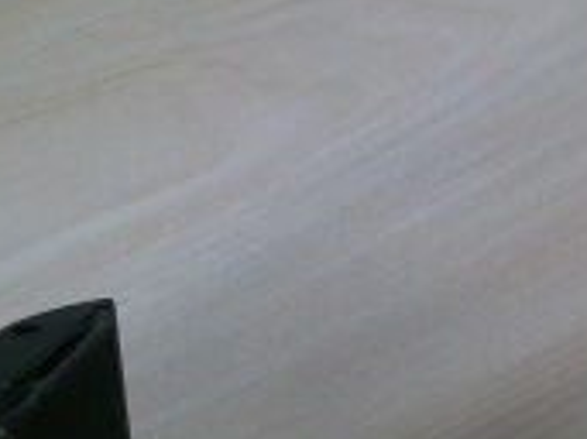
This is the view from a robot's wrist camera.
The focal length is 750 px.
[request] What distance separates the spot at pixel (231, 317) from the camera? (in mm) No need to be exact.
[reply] The depth is 152 millimetres.
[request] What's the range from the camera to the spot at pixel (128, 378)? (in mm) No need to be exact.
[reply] Somewhere near 150 millimetres.
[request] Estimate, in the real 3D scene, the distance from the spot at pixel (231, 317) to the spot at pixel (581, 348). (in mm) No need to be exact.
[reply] Straight line: 70 millimetres.
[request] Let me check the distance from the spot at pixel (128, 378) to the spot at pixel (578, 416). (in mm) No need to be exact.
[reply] It comes to 88 millimetres.
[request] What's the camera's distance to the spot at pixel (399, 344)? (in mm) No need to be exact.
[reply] The camera is 145 millimetres from the spot at pixel (399, 344).
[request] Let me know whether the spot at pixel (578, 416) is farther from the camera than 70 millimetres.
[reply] yes
